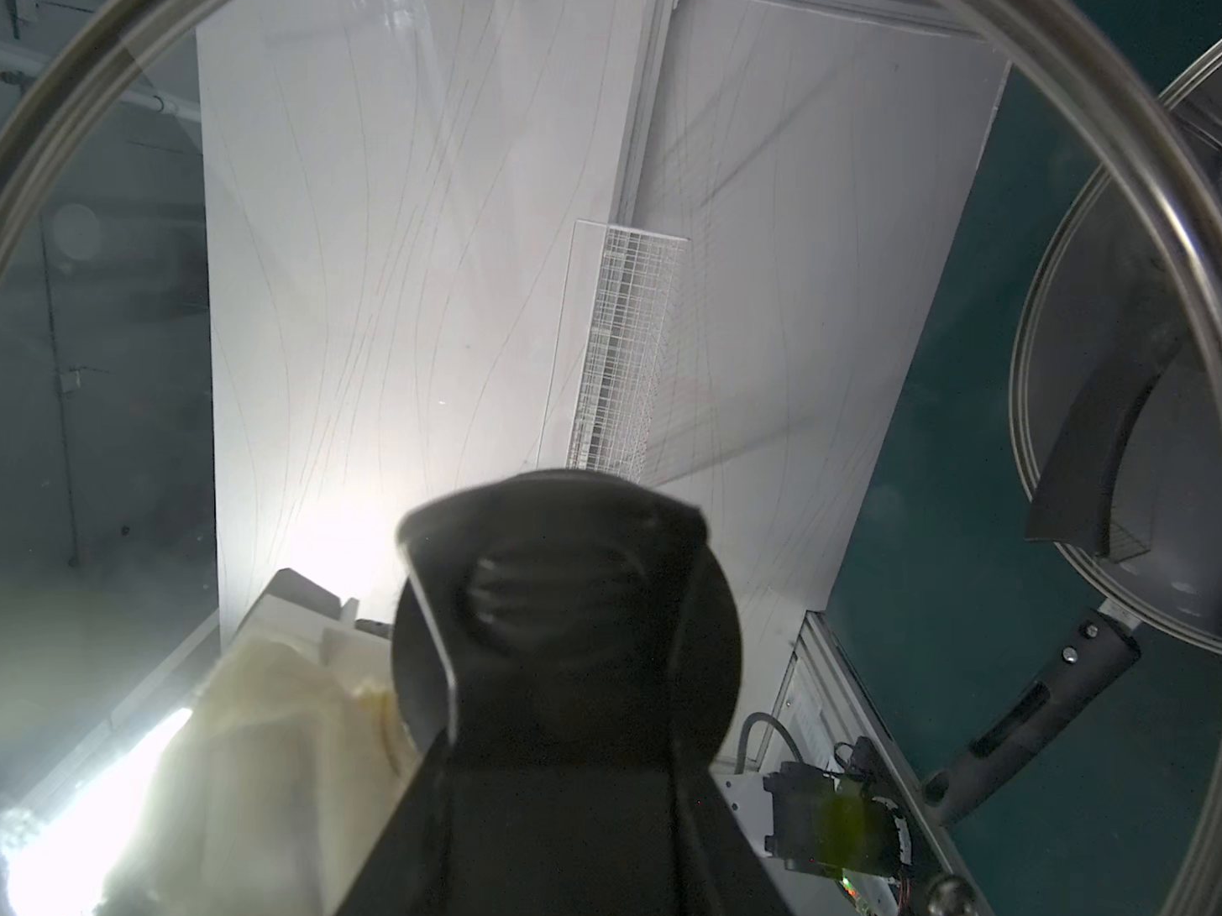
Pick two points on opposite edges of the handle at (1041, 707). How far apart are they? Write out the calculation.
True size ≈ 16.3 cm
Edges: (934, 815), (1123, 626)
Apparent size = √((1123 - 934)² + (815 - 626)²) = 267 px
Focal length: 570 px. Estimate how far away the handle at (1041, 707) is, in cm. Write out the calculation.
Distance from the camera = focal length × true size / apparent size = 570 × 16.3 / 267 = 34.8 cm
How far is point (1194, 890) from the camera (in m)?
0.118
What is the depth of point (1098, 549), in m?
0.258
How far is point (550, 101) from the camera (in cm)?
68.8
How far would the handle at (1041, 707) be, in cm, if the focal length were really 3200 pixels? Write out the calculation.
Distance from the camera = focal length × true size / apparent size = 3200 × 16.3 / 267 = 195.4 cm
